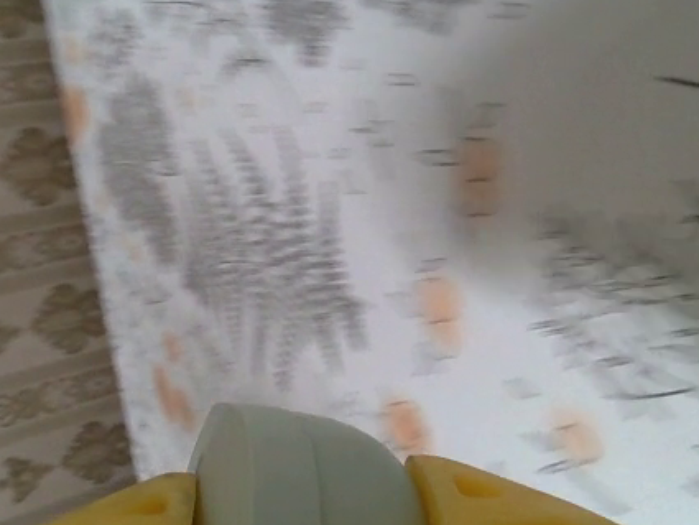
- What's the distance from my viewpoint to the point at (30, 328)? Reply in plain English.
- 56.0 cm or so.
- For the point at (247, 246) and the point at (645, 325), whose distance to the camera is larger? Reply in plain English.
- My answer is the point at (247, 246).
- Is it the case that the point at (696, 83) lies farther from the camera than the point at (541, 287)? Reply YES or NO.
- NO
- Report the depth value at the point at (104, 320). Reply in plain English.
- 59.6 cm from the camera.
- How far is the point at (416, 486) from where the picture was taken? Reply in plain English.
- Estimated at 8.9 cm.
- Distance from the point at (104, 320) to the point at (696, 83)? Reply in plain English.
- It's about 58.2 cm.
